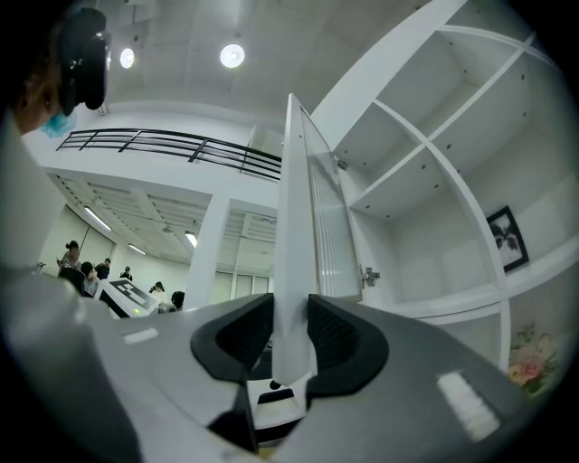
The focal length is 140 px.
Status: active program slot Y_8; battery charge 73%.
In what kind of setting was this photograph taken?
A large white indoor space
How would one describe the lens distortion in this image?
Strong fisheye distortion with dark corners
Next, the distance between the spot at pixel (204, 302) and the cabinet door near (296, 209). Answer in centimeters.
approximately 134.7 centimetres
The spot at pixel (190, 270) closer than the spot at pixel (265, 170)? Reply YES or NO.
YES
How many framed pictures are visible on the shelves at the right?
There is one framed picture.
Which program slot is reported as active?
Y_8
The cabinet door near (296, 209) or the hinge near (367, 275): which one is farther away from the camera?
the hinge
